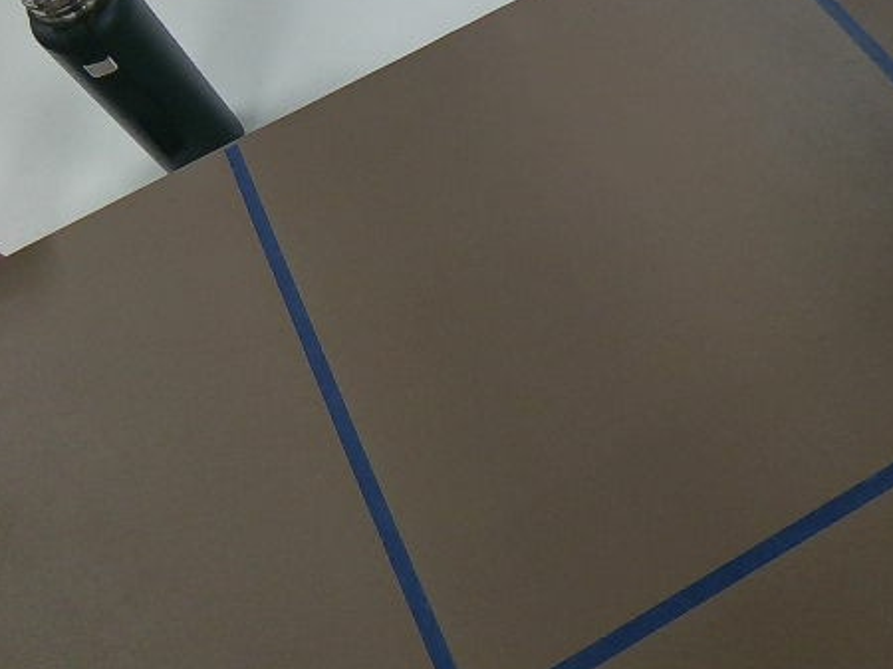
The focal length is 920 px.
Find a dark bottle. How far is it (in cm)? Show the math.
Position in the image: (116, 44)
Opposite edges: (75, 82), (153, 14)
Apparent size = sqrt((153 - 75)^2 + (82 - 14)^2) = 103 px
Actual size: about 6.9 cm
Distance from the camera = focal length * actual size / apparent size = 920 * 6.9 / 103 = 61.6 cm
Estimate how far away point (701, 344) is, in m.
0.526
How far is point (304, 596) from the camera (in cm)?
49.1
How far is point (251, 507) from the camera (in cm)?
51.8
